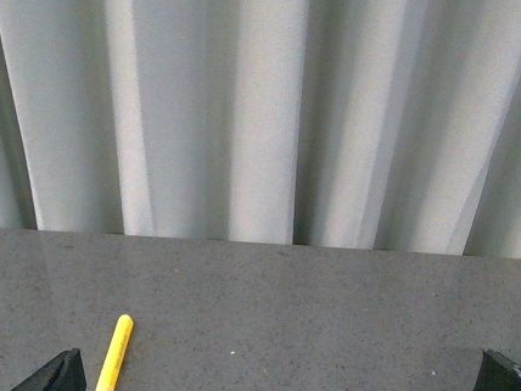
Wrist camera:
Question: Quick one: lateral offset from the jaws to the yellow marker? Roughly is fine.
Answer: 0.12 m left.

Question: Quick check: fingertips to the yellow marker, along the approach axis, how far? Roughly is fine.
Answer: 0.23 m.

Question: Is the yellow marker higher or lower than the gripper's aim point in the wrist camera, and by what distance? Roughly is fine.
Answer: 0.23 m down.

